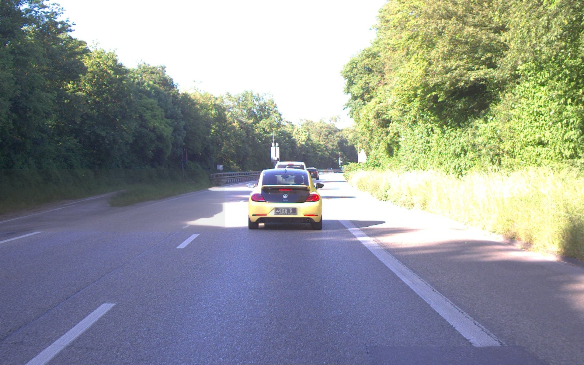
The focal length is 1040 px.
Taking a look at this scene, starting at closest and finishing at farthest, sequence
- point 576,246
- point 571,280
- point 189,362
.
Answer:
1. point 189,362
2. point 571,280
3. point 576,246

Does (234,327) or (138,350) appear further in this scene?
(234,327)

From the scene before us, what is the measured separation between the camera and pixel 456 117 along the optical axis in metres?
49.1

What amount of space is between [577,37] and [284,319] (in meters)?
18.6

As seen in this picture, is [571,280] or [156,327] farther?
[571,280]

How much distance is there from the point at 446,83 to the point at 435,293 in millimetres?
32848

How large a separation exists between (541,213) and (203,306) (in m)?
11.0

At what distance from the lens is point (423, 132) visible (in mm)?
63329

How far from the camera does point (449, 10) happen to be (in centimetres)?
3823

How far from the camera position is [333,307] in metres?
11.3

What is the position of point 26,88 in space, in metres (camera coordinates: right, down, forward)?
(-18.53, -6.30, 73.37)

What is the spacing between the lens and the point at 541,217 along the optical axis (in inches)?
797

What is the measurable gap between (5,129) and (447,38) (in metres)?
43.7

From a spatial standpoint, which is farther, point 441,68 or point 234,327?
point 441,68

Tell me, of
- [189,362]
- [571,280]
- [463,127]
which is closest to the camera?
[189,362]

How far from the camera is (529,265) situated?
16.4 metres

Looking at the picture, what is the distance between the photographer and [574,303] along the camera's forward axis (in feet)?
39.0

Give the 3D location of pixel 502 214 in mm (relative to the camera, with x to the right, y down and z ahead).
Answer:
(4850, 813, 23809)

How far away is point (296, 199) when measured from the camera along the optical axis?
926 inches

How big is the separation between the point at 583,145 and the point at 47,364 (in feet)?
80.0

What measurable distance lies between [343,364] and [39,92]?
245 ft

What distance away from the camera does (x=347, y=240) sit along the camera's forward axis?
2083 centimetres

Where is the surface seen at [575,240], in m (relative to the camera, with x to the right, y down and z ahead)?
(4.89, 1.05, 17.86)
